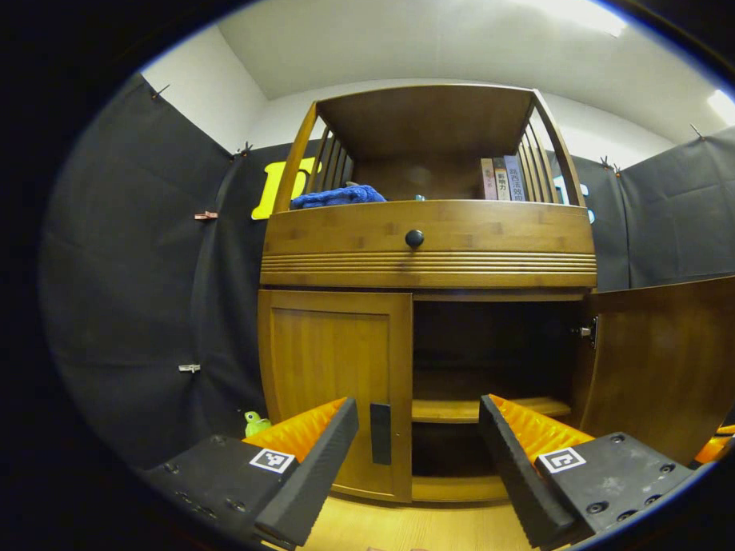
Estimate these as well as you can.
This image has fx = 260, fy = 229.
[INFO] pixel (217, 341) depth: 26.3 cm
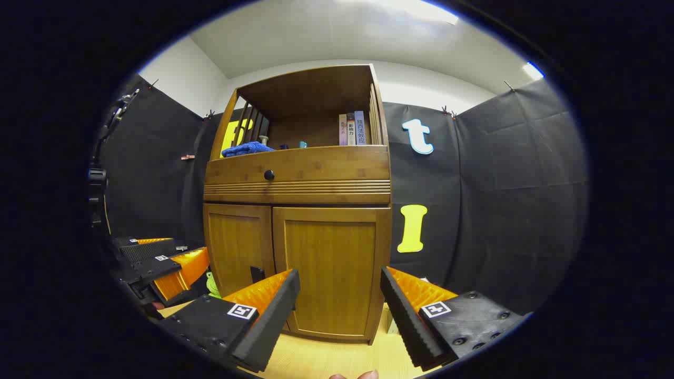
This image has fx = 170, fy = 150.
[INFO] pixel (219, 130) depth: 47.0 cm
